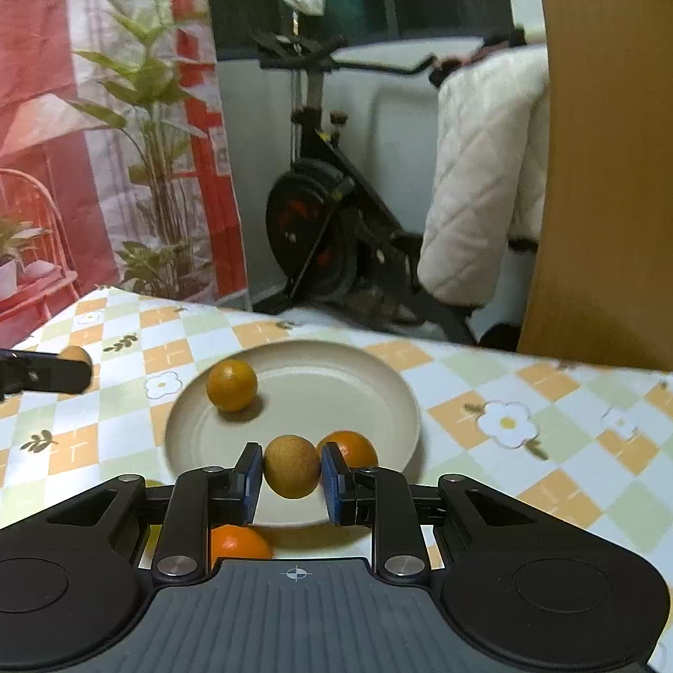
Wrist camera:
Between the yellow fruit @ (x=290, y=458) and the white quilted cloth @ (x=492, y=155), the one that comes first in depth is the yellow fruit.
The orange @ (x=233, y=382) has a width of 4.3 cm.
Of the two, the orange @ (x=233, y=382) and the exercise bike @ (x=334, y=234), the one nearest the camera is the orange.
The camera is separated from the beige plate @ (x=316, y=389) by 33.8 cm.
